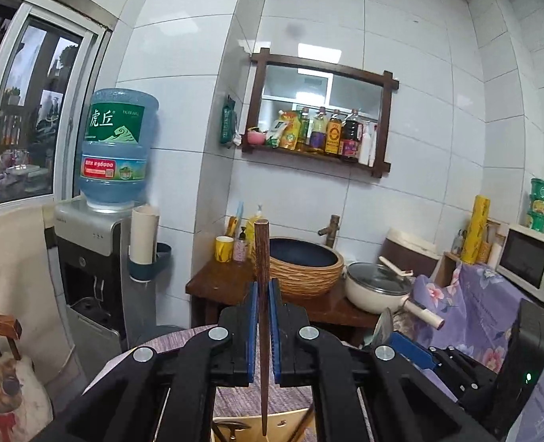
### Tell me if the point at column 446, row 238 is nearer to the camera than 88 inches. Return a boolean.
true

### Tell me how far it is between the point at column 329, row 150 and the point at column 274, row 269. Give it in inches.
23.5 inches

### Depth to the point at column 288, row 222, please. Give it in inches.
48.2 inches

### What's the depth to the point at column 446, row 139? Give it in inches.
41.3 inches

### I'm trying to figure out if the point at column 274, row 269 or the point at column 202, row 262 is closer to the camera. Which?
the point at column 274, row 269

### Please tell me the depth of the point at column 437, row 231 as seen from the camera. Give it in inches.
45.4 inches

